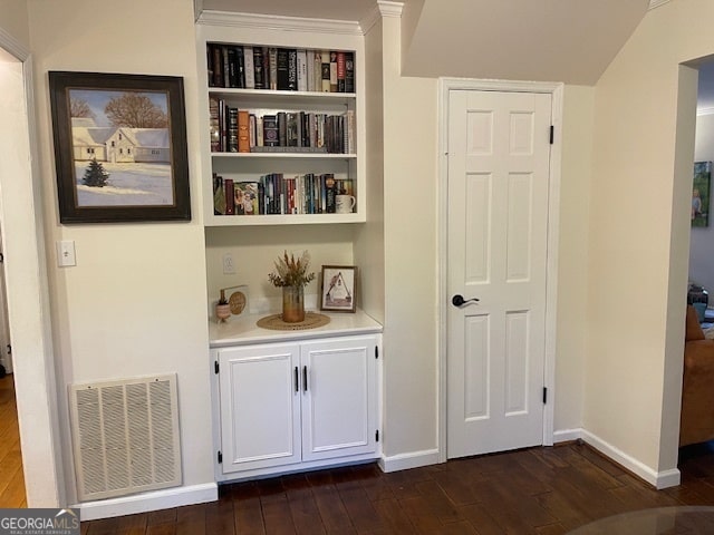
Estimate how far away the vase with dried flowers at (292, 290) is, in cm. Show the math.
Edge pixels: (282, 253), (303, 321)
Real size ≈ 38.6 cm
Size in pixels = sqrt((303 - 282)^2 + (321 - 253)^2) = 71 px
Focal length ≈ 530 px
Depth = focal length * real size / size in pixels = 530 * 38.6 / 71 = 288.1 cm
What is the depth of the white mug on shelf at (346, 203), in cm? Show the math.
Edge pixels: (335, 204), (355, 204)
Real size ≈ 11.6 cm
Size in pixels = 355 - 335 = 20 px
Depth = focal length * real size / size in pixels = 530 * 11.6 / 20 = 307.4 cm
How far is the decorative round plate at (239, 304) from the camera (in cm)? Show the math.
Edge pixels: (238, 291), (238, 314)
Real size ≈ 13.6 cm
Size in pixels = 314 - 291 = 23 px
Depth = focal length * real size / size in pixels = 530 * 13.6 / 23 = 313.4 cm
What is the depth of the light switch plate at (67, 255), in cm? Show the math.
Edge pixels: (66, 240), (66, 267)
Real size ≈ 11.9 cm
Size in pixels = 267 - 240 = 27 px
Depth = focal length * real size / size in pixels = 530 * 11.9 / 27 = 233.6 cm
